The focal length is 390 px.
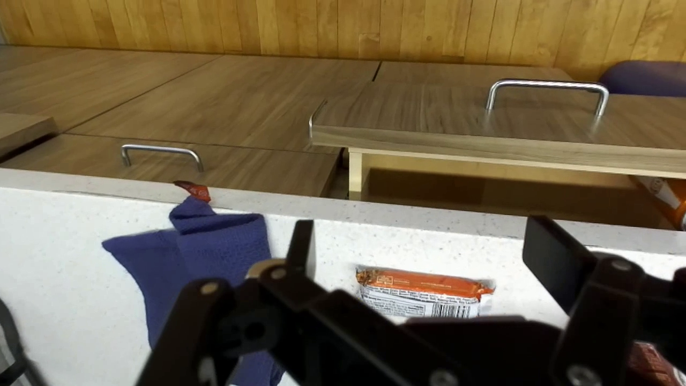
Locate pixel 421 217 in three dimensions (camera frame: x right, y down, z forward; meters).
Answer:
(0.067, 0.022, 0.350)

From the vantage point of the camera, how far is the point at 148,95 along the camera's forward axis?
826 millimetres

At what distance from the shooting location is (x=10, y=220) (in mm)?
420

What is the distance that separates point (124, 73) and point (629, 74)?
51.31 inches

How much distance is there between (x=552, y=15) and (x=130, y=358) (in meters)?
1.20

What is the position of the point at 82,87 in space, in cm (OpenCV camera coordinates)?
(-59.6, -24.0, 89.0)

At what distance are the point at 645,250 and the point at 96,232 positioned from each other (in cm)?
49.9

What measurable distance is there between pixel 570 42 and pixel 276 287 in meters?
1.22

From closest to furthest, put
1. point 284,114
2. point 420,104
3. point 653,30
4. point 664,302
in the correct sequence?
point 664,302 → point 420,104 → point 284,114 → point 653,30

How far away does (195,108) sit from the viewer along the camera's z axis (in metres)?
0.75

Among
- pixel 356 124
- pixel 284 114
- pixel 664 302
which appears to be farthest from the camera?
pixel 284 114

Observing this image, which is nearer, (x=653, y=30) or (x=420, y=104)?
(x=420, y=104)

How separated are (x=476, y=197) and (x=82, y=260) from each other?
454 millimetres

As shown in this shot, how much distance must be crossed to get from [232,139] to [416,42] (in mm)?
734

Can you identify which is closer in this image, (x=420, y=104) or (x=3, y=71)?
(x=420, y=104)

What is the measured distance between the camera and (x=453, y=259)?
13.37 inches

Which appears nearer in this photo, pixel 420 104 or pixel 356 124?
pixel 356 124

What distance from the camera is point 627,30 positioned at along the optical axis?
3.373 ft

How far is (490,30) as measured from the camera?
1.09 meters

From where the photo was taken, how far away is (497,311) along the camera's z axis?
0.36m

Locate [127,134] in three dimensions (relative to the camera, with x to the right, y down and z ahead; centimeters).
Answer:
(-35.2, -9.5, 63.3)

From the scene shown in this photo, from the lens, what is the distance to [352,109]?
1.384 ft

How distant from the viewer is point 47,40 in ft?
4.38
